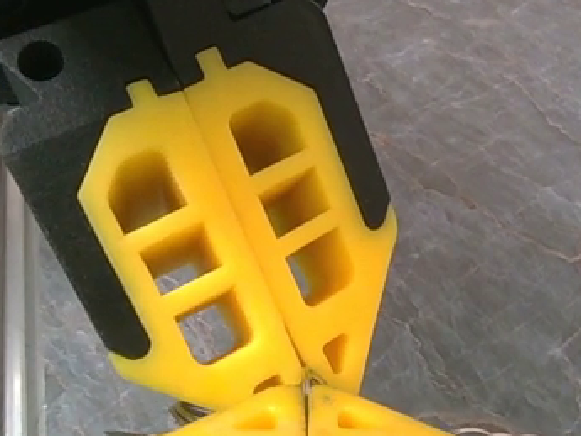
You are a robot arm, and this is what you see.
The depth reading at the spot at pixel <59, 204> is 0.092 meters.
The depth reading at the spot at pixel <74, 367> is 0.282 meters.
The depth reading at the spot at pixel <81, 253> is 0.094 meters.
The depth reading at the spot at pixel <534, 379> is 0.263 meters.
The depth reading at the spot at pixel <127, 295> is 0.097 meters.
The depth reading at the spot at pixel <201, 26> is 0.096 meters.
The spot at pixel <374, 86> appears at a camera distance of 0.400 meters.
